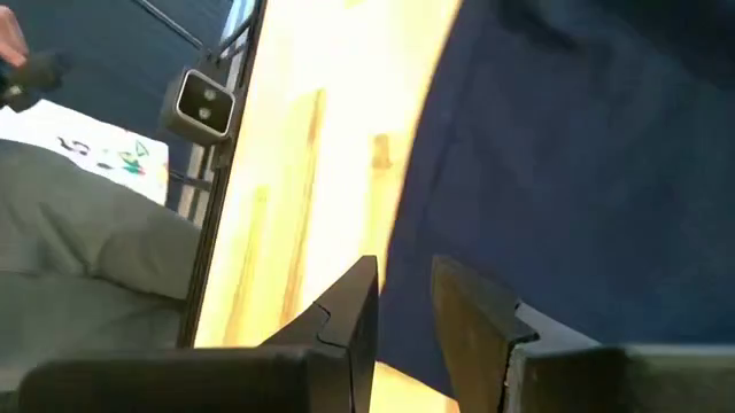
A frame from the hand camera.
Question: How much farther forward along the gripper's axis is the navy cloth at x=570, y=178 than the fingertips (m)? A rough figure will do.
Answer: I'd say 0.06 meters.

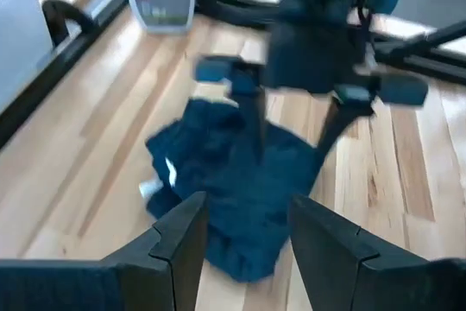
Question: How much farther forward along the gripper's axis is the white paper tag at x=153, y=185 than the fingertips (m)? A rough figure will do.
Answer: I'd say 0.20 meters.

